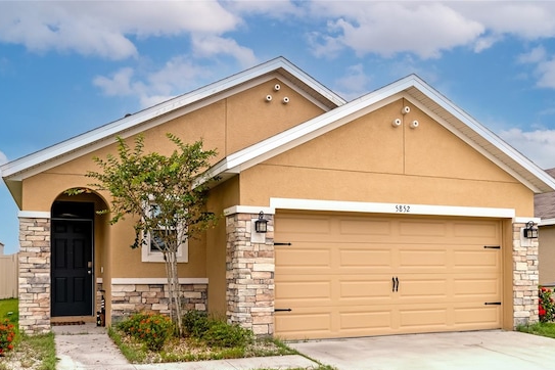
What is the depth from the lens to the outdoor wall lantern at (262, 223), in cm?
950.0
